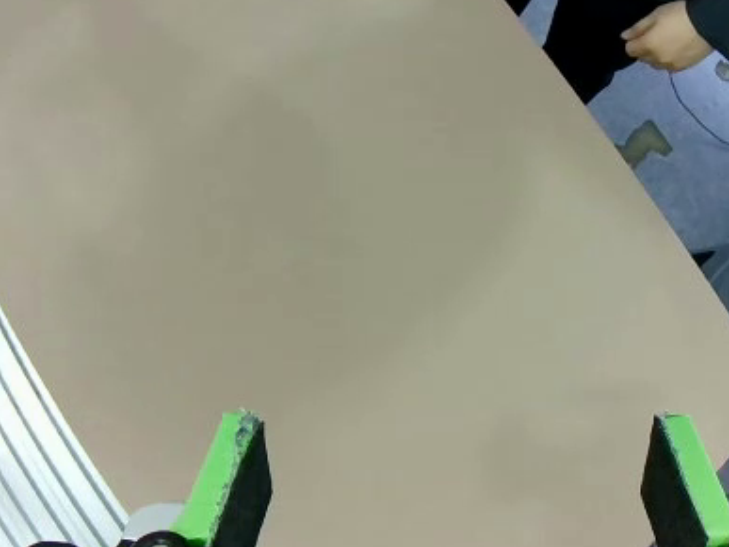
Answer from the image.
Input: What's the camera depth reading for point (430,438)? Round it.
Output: 59 cm
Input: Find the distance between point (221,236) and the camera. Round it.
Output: 59 cm
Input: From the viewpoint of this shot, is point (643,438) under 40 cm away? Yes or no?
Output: No
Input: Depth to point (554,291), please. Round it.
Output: 64 cm
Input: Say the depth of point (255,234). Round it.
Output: 60 cm
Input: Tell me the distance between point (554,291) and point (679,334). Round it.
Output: 15 cm
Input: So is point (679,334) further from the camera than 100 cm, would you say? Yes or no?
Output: No
